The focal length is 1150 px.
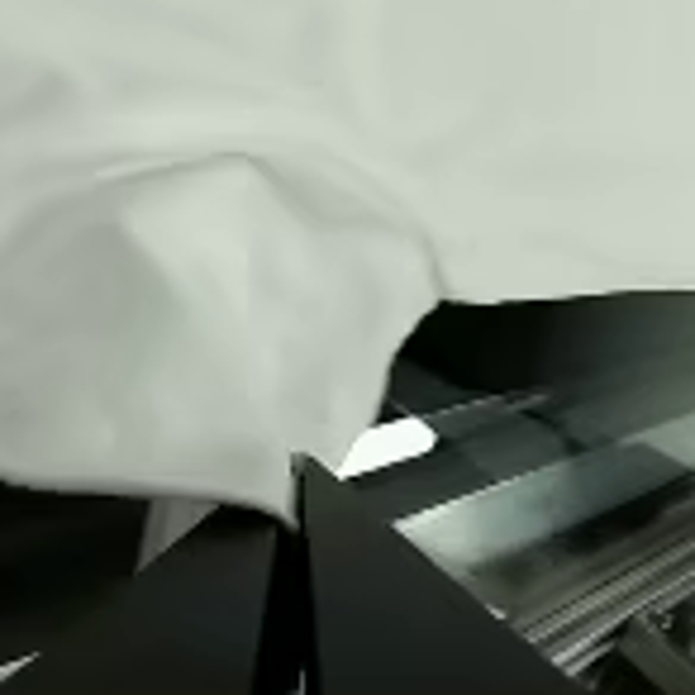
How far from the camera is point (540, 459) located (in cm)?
44.4

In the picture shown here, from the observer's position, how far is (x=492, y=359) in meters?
0.383

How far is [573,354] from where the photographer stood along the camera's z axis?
1.407 ft

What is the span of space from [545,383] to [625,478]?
127 millimetres

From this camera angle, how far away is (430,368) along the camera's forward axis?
14.00 inches

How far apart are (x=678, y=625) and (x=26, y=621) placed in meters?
0.481

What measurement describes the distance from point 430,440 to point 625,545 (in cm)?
23.5

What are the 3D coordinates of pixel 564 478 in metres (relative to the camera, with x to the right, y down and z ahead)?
(0.088, 0.053, 0.470)

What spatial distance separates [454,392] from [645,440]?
179 millimetres

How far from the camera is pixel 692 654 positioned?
687 mm

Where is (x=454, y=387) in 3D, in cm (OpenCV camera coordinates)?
(3.5, 1.3, 37.2)

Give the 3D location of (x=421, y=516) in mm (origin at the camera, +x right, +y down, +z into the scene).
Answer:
(25, 57, 391)

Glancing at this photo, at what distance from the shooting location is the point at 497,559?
0.455 m

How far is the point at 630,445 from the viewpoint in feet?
1.677

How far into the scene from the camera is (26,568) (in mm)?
258

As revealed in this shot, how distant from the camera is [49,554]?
0.261 meters

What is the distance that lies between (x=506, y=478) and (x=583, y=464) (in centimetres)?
6.3
